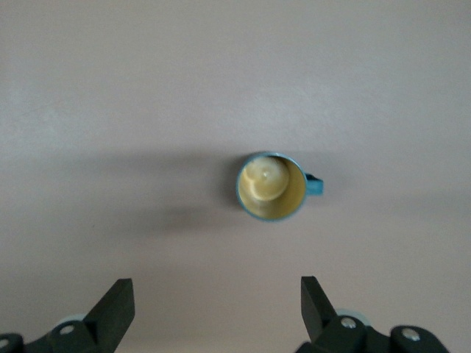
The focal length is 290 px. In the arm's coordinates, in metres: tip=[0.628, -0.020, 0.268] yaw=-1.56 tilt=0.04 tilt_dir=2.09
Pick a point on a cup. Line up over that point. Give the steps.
Cup: at (274, 187)
Going straight down, the gripper lands at: (234, 193)
Gap right in the picture ≈ 0.060 m
Gap up in the picture ≈ 0.009 m
Picture right, in the arm's axes = (cos(yaw), sin(yaw)) = (cos(-1.56), sin(-1.56)) = (0.011, -1.000)
Picture up, in the arm's axes = (-sin(yaw), cos(yaw)) = (1.000, 0.011)
Move = gap right · picture right + gap up · picture up = 0.060 · (0.011, -1.000) + 0.009 · (1.000, 0.011) = (0.010, -0.060) m
Target = tip + move = (0.628, -0.020) + (0.010, -0.060) = (0.638, -0.080) m
Distance to move = √(0.010² + (-0.060)²) = 0.061 m
Already lined up (within 0.02 m)? 0.061 ≥ 0.02, so no
